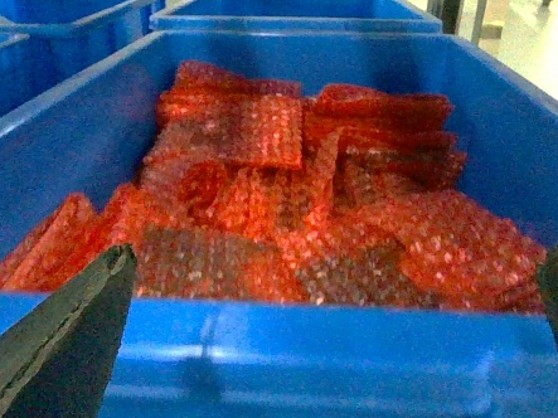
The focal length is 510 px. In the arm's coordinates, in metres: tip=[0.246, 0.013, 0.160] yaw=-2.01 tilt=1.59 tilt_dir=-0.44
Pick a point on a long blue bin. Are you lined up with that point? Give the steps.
Long blue bin: at (205, 368)
Going straight down, the gripper lands at: (325, 412)
Gap right in the picture ≈ -0.031 m
Gap up in the picture ≈ 0.007 m
Picture right, in the arm's axes = (cos(yaw), sin(yaw)) = (cos(-2.01), sin(-2.01)) = (-0.425, -0.905)
Picture up, in the arm's axes = (-sin(yaw), cos(yaw)) = (0.905, -0.425)
Move = gap right · picture right + gap up · picture up = -0.031 · (-0.425, -0.905) + 0.007 · (0.905, -0.425) = (0.020, 0.025) m
Goal = tip + move = (0.246, 0.013) + (0.020, 0.025) = (0.266, 0.038) m
Distance to move = √(0.020² + 0.025²) = 0.032 m
Lined up (within 0.02 m)? 0.032 ≥ 0.02, so no
